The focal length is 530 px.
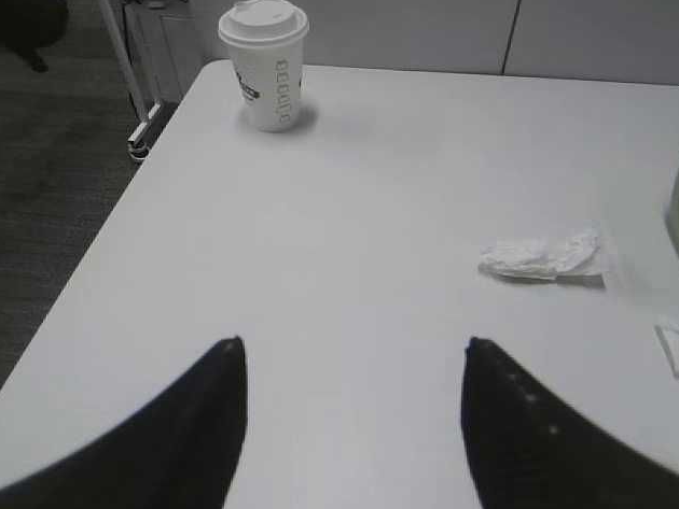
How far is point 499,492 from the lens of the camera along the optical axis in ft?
0.32

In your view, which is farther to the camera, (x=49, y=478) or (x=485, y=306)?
(x=485, y=306)

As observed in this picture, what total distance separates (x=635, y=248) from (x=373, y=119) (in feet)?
1.00

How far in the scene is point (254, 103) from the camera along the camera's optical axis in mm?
572

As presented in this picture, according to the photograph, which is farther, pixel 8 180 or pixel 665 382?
pixel 8 180

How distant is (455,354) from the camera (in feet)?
1.31

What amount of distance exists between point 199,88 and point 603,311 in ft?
1.69

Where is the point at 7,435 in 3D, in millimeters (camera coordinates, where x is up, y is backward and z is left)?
(-120, -360, 221)

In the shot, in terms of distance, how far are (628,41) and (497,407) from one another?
68.8cm

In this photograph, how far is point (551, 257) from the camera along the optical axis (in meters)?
0.44

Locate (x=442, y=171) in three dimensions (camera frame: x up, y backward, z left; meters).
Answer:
(0.087, -0.547, -0.107)

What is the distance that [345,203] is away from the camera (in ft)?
1.69

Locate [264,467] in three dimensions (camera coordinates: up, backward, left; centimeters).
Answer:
(-13.6, -34.5, 4.8)

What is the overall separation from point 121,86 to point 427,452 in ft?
6.85

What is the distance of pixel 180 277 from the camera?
1.483 feet

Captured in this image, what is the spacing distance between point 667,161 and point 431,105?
0.26m

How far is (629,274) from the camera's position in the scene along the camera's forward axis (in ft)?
1.48

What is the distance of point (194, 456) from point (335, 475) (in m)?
0.28

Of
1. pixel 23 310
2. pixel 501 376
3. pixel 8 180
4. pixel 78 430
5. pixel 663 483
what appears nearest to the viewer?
pixel 663 483

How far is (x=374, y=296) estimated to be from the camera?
0.44m

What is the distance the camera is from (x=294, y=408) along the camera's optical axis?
372mm

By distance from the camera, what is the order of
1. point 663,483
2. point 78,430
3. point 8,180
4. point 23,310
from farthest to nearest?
point 8,180 → point 23,310 → point 78,430 → point 663,483
